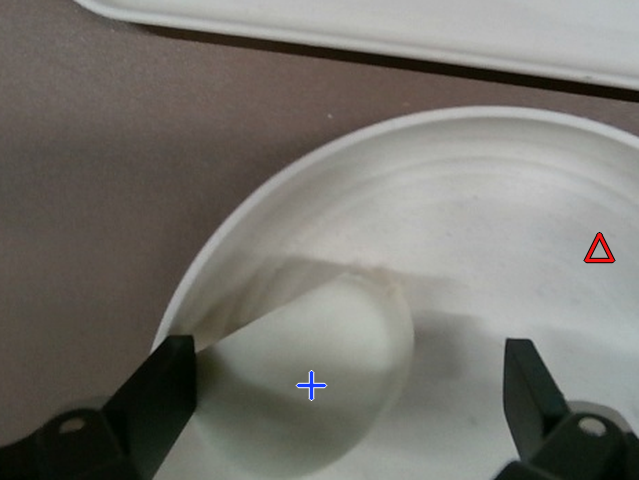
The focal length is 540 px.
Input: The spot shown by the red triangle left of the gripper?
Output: no
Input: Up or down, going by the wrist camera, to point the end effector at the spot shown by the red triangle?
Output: Needs to go up.
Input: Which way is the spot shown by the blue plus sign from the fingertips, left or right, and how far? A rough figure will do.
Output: Looks like 8 millimetres left.
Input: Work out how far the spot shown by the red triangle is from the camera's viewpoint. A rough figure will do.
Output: Roughly 166 millimetres from the viewpoint.
